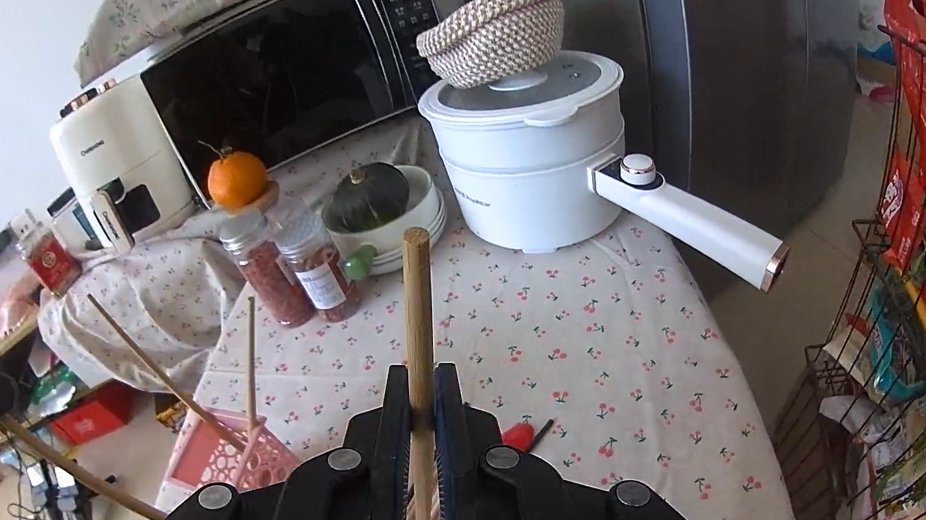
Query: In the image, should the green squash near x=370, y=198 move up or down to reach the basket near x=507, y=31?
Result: up
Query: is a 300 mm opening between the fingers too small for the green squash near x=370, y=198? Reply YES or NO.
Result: NO
